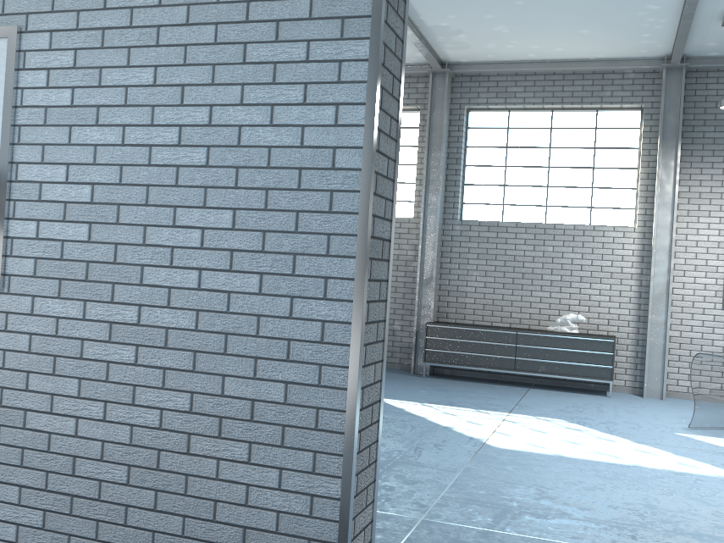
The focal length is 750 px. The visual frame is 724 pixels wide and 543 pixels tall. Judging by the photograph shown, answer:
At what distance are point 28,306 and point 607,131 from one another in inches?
316

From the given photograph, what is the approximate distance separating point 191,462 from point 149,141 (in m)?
1.15

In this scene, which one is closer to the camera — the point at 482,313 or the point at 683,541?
the point at 683,541

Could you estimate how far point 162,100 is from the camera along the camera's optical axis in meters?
2.70

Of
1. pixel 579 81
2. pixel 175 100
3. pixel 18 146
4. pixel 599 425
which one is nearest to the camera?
pixel 175 100

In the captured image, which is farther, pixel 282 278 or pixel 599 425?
pixel 599 425

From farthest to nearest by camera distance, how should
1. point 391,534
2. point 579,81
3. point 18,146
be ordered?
point 579,81, point 391,534, point 18,146

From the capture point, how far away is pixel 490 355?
9.03m

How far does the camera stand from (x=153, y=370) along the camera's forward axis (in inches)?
106

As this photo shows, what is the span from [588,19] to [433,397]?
422cm

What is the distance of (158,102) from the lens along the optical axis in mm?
2701

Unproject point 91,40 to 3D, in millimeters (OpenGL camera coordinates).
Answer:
(-1004, 859, -2800)

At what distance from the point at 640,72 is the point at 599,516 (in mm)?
6550

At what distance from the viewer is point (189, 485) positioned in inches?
103

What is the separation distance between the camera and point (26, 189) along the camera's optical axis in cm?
288

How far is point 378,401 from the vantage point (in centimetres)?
269

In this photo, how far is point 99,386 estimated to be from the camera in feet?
9.04

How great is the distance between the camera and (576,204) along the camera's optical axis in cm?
947

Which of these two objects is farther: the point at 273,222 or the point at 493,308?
the point at 493,308

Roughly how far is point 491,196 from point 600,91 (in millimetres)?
1857

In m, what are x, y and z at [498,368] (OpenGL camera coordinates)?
(1.64, -1.16, -9.02)

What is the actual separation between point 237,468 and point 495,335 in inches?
267

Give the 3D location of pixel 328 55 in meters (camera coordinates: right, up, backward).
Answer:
(-0.11, 0.72, -2.50)
